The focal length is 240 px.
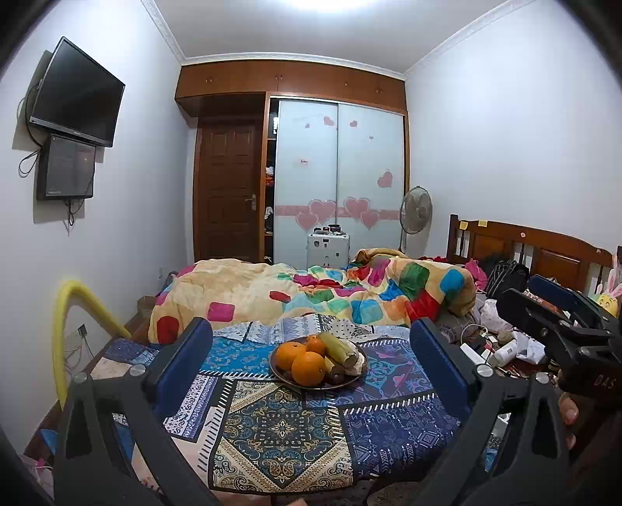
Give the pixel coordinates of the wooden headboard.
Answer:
[544, 252]

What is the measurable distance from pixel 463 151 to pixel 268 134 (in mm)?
1809

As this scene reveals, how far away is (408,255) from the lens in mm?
2444

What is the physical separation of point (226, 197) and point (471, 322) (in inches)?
108.25

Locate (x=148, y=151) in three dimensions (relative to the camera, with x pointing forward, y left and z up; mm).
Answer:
(1573, 1414, 855)

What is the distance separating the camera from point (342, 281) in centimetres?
129.0

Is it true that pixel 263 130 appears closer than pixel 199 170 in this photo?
Yes

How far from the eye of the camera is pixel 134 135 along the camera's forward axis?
1301 millimetres

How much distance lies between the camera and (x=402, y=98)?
2.229 m

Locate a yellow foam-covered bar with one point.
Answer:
(62, 325)

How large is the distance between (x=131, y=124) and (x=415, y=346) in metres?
2.056

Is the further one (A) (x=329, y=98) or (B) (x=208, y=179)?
(B) (x=208, y=179)

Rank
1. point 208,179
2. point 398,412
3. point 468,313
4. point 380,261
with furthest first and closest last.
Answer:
point 208,179, point 380,261, point 468,313, point 398,412

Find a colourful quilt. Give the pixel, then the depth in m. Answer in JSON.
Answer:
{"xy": [318, 296], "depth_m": 0.955}

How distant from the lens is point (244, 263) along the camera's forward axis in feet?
4.058

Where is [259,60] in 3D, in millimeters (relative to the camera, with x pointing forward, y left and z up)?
(1923, 572, 2048)

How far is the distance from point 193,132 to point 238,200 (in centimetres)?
112.3

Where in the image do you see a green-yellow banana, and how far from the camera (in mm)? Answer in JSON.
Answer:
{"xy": [342, 346], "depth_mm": 397}

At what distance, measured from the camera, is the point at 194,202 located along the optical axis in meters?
2.684

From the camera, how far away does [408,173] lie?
238.5cm

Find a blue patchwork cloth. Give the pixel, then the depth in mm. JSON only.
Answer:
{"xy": [279, 424], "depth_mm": 288}

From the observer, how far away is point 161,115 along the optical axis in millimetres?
1659
